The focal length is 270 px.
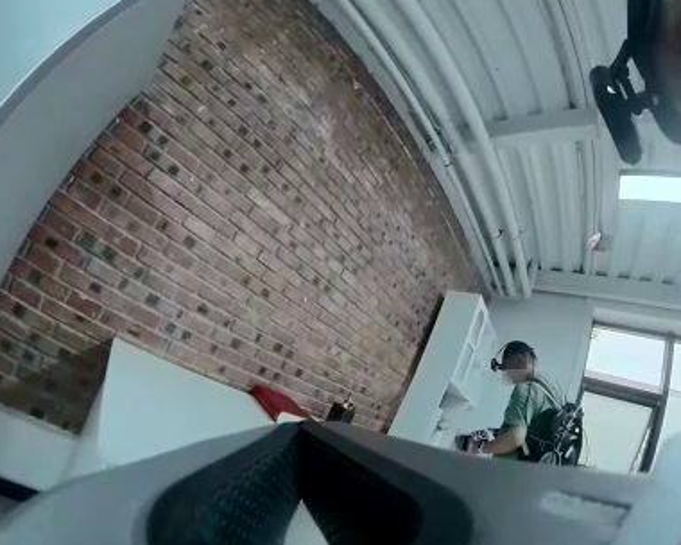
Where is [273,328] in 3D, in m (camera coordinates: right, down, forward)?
(-0.283, 0.241, 1.110)

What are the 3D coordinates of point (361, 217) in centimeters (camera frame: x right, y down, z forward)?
(11.2, -29.1, 144.8)

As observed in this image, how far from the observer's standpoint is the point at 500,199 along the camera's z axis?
1.842 m

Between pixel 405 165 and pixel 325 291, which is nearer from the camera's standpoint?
pixel 325 291

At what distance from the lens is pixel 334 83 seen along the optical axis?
4.179 feet

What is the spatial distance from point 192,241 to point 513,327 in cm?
317.3

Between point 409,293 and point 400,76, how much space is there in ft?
4.309

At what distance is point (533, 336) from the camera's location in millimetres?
2616

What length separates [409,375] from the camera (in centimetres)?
194.8

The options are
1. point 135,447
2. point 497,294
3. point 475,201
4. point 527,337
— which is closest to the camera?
point 135,447

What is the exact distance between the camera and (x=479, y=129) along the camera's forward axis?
1463 millimetres

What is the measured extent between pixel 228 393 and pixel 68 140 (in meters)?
0.920

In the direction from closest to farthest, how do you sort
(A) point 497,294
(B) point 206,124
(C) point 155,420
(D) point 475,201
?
1. (C) point 155,420
2. (B) point 206,124
3. (D) point 475,201
4. (A) point 497,294

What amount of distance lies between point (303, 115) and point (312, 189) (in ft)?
1.140

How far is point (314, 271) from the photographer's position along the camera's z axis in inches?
49.11

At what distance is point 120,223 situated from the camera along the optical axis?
2.239 ft

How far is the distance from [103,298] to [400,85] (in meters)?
1.750

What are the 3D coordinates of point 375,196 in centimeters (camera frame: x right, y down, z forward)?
(20.1, -42.7, 152.0)

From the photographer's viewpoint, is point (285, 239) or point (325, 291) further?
point (325, 291)

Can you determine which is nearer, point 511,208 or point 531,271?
point 511,208

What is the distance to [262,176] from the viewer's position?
1033 millimetres

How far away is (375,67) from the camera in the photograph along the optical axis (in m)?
1.459

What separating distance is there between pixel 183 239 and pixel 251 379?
63.8 centimetres
